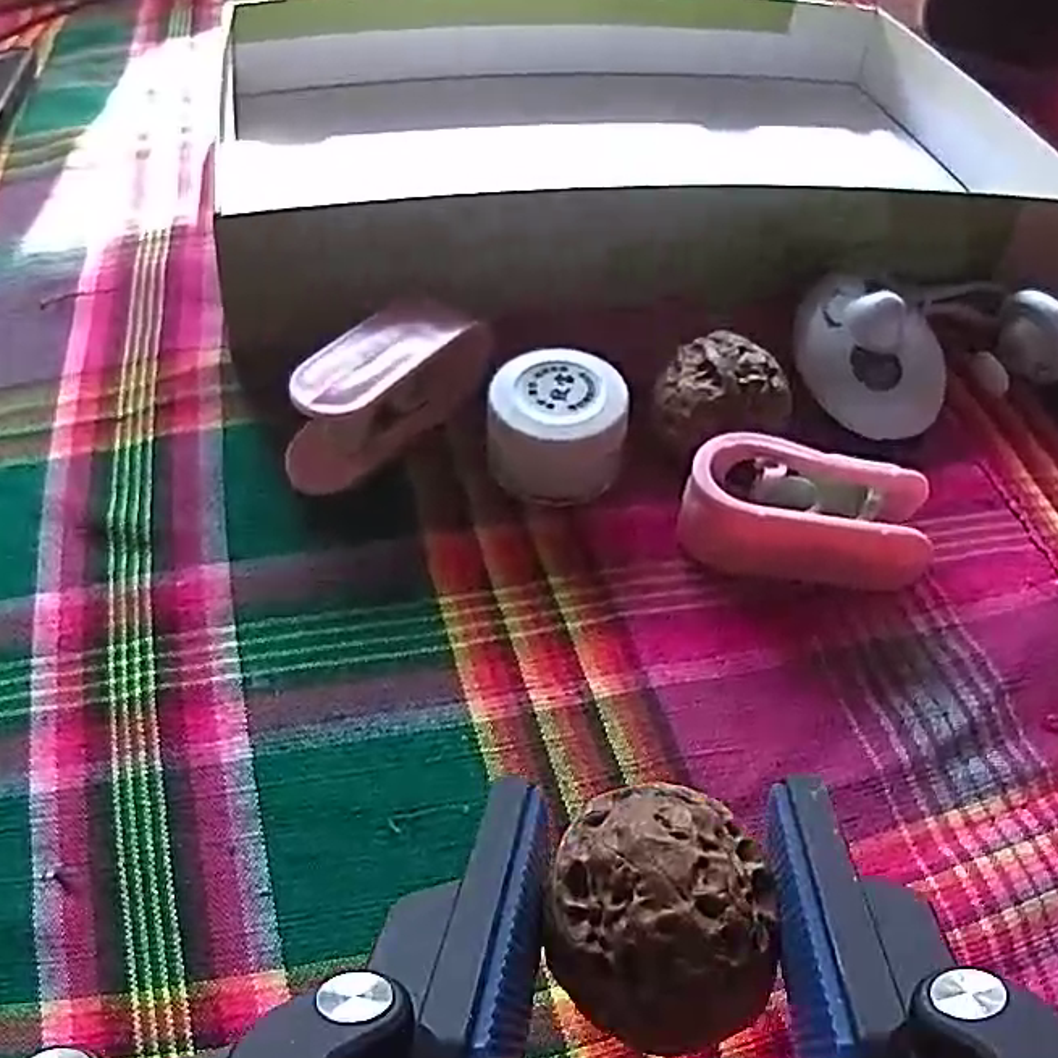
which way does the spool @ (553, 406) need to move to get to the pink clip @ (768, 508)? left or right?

right

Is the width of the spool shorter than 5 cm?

yes

